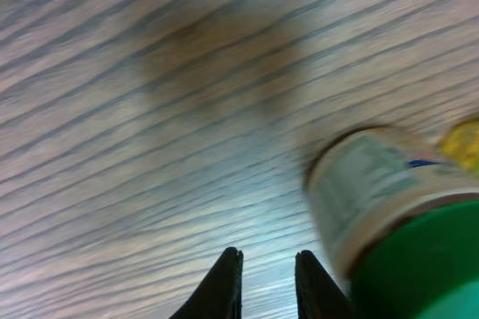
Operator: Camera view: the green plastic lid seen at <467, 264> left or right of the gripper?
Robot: Right.
